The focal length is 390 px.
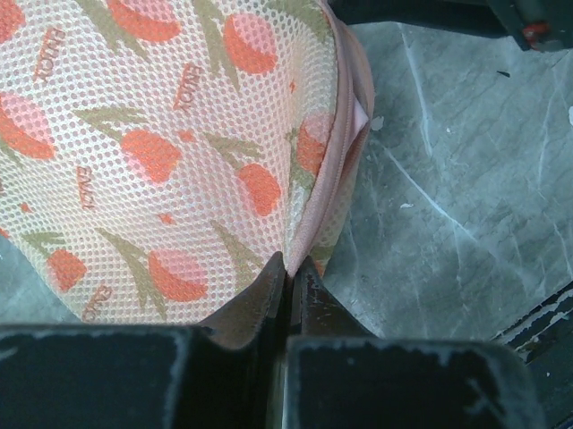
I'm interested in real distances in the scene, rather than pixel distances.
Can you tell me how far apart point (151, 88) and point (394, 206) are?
0.130 m

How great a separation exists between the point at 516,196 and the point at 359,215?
0.085 meters

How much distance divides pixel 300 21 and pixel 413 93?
0.081m

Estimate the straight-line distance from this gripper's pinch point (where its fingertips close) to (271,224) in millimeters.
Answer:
19

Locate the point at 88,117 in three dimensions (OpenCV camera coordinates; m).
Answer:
(-0.080, -0.039, 0.161)

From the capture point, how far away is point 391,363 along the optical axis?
0.032 metres

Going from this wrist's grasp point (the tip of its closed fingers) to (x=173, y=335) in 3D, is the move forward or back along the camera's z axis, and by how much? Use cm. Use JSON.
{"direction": "back", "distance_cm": 11.4}

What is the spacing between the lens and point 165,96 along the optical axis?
162mm

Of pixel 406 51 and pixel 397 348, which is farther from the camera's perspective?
pixel 406 51

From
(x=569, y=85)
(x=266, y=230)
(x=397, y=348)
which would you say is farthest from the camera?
(x=569, y=85)

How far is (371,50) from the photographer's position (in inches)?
7.94

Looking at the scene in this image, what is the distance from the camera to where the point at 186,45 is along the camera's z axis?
16.3 cm

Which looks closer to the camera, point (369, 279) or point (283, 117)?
point (283, 117)

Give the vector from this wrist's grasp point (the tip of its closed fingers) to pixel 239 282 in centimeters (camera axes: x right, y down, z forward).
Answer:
(-2.3, 1.0, 1.2)

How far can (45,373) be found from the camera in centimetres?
3.3

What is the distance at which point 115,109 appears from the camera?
0.160 m

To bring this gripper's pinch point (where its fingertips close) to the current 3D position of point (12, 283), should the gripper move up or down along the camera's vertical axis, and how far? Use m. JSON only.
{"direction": "down", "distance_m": 0.020}

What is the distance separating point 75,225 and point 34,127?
4.3cm

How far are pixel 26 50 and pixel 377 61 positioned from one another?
0.158 m

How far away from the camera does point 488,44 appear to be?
0.197m

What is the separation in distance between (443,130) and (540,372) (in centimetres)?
14.4

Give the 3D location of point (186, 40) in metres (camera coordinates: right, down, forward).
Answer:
(-0.041, -0.072, 0.163)

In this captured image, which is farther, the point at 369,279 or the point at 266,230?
the point at 369,279

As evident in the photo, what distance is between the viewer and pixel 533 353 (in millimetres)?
203

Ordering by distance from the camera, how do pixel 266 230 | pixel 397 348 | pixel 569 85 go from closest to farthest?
pixel 397 348, pixel 266 230, pixel 569 85

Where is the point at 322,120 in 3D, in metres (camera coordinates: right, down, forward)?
(0.012, -0.031, 0.125)

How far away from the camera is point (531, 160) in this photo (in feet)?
0.650
